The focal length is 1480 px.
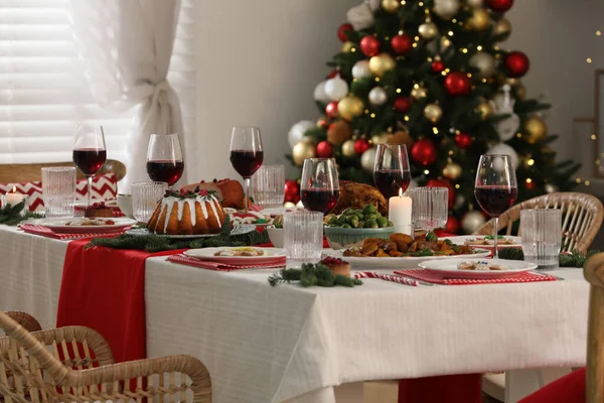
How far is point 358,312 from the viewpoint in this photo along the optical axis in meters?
2.33

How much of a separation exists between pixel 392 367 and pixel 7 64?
4923 mm

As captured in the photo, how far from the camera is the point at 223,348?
262 cm

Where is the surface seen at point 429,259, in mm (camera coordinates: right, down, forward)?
(236, 107, 2745)

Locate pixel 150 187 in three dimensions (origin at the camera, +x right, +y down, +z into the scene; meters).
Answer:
(-0.37, -0.03, 3.65)

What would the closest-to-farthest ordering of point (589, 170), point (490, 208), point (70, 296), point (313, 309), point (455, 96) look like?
point (313, 309)
point (490, 208)
point (70, 296)
point (455, 96)
point (589, 170)

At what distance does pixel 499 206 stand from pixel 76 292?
1.04 meters

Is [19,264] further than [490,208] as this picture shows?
Yes

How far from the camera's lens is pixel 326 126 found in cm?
749

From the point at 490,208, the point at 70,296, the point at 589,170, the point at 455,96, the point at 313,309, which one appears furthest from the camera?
the point at 589,170

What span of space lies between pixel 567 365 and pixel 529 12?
6086 mm

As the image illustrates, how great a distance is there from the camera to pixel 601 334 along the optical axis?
6.42ft

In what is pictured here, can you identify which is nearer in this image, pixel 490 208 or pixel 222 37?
pixel 490 208

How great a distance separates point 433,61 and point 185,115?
1.30m

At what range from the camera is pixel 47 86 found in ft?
23.3

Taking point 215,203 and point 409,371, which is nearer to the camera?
point 409,371

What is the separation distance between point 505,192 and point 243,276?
1.77 feet

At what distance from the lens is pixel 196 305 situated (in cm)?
274

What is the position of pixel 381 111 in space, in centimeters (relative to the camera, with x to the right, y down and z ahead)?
(39, -44, 726)

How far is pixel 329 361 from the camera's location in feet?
7.42

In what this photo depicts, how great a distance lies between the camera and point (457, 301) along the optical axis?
2403 mm

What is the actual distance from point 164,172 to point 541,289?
161cm

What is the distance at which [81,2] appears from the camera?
22.9ft
